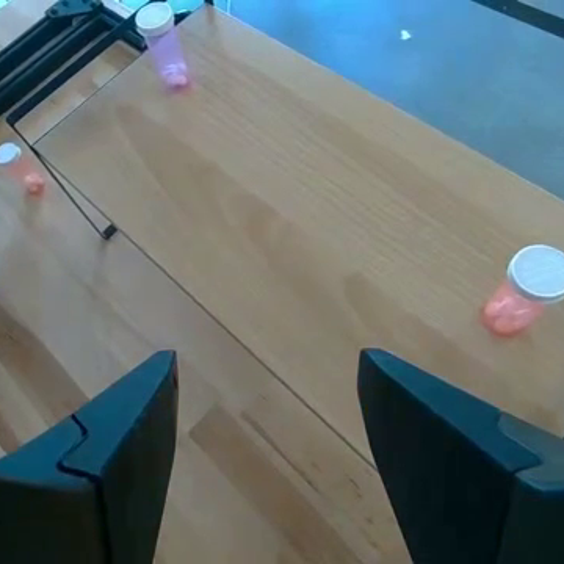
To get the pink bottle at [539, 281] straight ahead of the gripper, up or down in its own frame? down
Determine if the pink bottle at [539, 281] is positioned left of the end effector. no
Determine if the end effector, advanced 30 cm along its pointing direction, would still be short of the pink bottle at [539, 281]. no
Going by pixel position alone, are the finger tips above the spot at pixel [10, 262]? no
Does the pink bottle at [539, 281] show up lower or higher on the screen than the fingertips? higher
